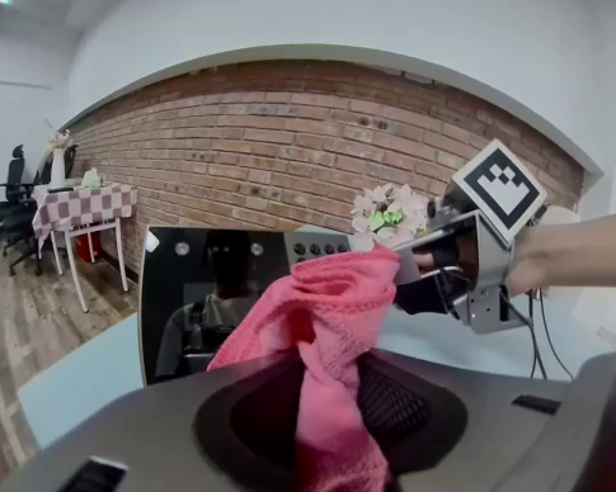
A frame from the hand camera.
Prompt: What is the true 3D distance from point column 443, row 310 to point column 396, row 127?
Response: 69.3 cm.

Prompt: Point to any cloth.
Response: column 339, row 306

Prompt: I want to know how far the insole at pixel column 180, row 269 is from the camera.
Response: Not in the image.

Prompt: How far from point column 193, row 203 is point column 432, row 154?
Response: 107.1 cm.

